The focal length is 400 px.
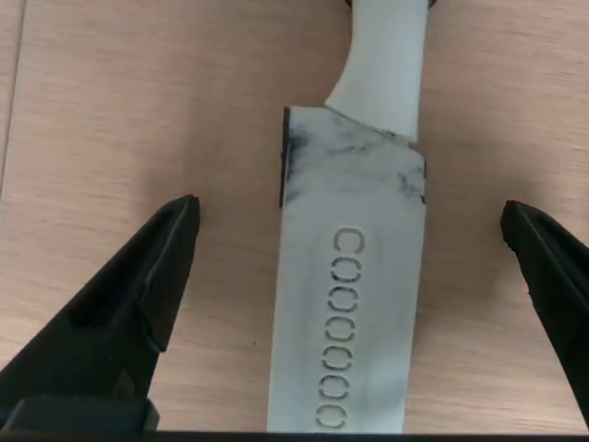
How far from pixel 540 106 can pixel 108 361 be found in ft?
0.493

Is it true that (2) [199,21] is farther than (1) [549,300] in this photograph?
Yes

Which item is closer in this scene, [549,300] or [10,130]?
[549,300]

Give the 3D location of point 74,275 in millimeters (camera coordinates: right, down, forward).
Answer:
(-78, 19, 147)

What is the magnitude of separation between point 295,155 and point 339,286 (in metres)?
0.041

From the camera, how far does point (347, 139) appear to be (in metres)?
0.119

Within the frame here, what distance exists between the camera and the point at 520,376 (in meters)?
0.140

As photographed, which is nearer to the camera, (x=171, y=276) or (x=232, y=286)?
(x=171, y=276)

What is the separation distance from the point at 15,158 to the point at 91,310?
0.304 ft

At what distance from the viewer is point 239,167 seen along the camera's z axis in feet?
0.465

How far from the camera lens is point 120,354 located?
0.264 ft

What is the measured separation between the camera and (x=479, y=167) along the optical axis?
0.137 meters

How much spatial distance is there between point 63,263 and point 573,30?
0.199 meters

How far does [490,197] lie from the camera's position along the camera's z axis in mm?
137

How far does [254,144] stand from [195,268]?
0.159 ft

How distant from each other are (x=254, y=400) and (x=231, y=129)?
0.098 meters

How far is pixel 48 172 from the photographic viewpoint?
14.6cm

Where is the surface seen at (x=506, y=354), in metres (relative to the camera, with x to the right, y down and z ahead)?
(0.077, 0.048, 0.139)

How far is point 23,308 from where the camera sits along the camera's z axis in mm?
149

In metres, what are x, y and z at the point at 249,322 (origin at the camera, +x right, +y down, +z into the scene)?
(-0.016, 0.036, 0.145)

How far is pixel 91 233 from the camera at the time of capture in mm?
146
